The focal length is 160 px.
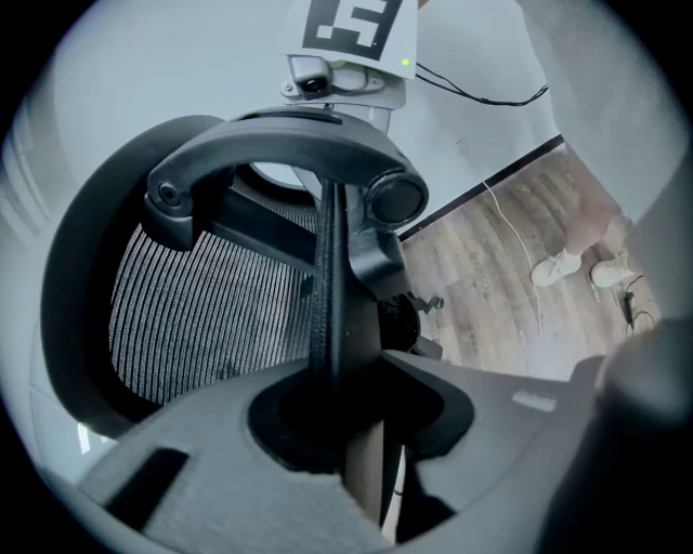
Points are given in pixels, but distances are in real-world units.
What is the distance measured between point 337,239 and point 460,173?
1213 millimetres

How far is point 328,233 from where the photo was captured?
0.289 ft

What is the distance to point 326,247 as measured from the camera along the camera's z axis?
8.6 centimetres

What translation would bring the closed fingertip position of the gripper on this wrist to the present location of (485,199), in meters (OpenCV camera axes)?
(0.962, -0.602, 0.786)

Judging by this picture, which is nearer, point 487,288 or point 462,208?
point 487,288

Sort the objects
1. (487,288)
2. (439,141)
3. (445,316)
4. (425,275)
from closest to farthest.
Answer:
(439,141)
(487,288)
(445,316)
(425,275)

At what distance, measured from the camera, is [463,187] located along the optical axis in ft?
2.983

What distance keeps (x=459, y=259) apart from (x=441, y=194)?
474mm

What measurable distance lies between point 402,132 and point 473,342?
4.085 ft

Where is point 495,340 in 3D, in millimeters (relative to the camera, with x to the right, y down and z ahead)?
(833, 363, 710)

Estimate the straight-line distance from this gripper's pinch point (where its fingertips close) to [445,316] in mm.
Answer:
1111

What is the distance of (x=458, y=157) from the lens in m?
0.729

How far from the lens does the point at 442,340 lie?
0.965 meters

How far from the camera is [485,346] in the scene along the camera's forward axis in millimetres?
743

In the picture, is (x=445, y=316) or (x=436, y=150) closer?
(x=436, y=150)

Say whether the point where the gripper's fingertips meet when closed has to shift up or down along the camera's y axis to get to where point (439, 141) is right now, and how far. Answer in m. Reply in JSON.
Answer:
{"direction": "up", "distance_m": 0.790}

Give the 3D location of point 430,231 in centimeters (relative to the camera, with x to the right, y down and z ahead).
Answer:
(67.0, -37.6, 123.7)

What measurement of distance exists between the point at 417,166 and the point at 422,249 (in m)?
0.649

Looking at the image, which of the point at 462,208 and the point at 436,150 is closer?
the point at 436,150

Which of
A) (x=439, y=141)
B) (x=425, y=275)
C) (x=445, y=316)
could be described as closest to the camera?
(x=439, y=141)

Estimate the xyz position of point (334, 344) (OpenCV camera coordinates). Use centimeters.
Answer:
(-0.7, 3.2, 7.3)

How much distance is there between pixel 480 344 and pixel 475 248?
61.4cm

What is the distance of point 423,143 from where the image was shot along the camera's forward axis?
69.3 centimetres

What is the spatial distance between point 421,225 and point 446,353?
3.287 ft

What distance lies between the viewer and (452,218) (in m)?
1.100

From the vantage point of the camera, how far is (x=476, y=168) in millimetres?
762
